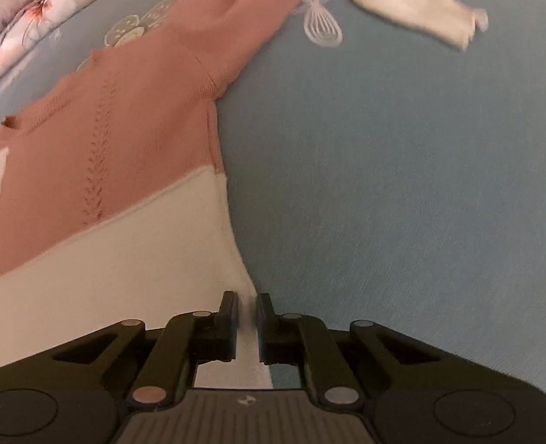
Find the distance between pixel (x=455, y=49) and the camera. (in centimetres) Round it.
It's about 19 centimetres away.
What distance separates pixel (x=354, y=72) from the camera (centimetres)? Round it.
The camera is 21 centimetres from pixel (x=354, y=72).
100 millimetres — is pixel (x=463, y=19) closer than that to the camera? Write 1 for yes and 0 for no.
0
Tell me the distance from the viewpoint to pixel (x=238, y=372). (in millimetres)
138 millimetres, roughly.
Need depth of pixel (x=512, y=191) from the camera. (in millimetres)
144 millimetres or so.
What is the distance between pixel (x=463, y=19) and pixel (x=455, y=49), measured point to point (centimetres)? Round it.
Approximately 5 centimetres.
